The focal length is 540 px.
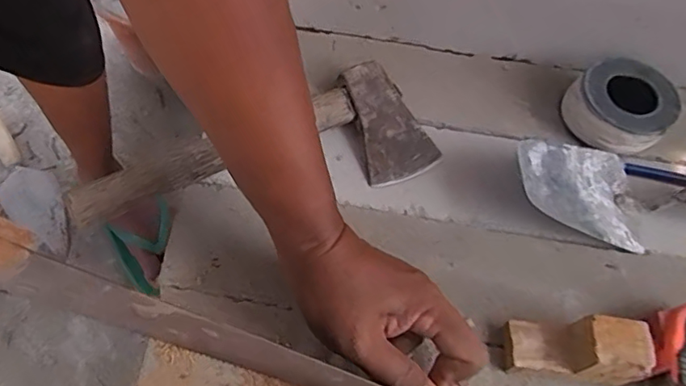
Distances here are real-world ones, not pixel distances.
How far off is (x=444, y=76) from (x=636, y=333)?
0.28m

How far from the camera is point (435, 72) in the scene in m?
0.57

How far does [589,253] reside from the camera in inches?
19.64

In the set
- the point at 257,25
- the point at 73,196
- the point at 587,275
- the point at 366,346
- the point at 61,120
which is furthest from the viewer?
the point at 61,120

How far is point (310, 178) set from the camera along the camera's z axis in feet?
1.10

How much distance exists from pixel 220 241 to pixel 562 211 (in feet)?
0.89

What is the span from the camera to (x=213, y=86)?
0.959ft

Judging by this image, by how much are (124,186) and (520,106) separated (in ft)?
1.27

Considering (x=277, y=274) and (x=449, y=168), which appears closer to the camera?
(x=277, y=274)

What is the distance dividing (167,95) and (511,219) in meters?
0.70

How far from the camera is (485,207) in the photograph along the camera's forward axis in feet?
1.64

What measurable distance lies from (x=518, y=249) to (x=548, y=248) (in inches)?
1.07

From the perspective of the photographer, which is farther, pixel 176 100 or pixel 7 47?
pixel 176 100

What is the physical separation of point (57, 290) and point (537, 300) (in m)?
0.67

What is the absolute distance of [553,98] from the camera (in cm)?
57.7

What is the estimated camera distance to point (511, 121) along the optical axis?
0.56 meters

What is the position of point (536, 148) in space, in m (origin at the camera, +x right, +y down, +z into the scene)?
(0.153, -0.037, 0.476)

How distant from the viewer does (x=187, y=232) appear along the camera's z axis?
440 mm

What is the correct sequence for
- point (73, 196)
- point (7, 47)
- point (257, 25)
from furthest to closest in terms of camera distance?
point (7, 47) > point (73, 196) > point (257, 25)

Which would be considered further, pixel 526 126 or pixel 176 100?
pixel 176 100

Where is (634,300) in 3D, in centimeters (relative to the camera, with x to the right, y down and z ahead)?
(22.5, 8.5, 47.8)

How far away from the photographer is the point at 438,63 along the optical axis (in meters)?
0.58

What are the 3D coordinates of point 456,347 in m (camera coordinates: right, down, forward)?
(0.066, 0.094, 0.350)
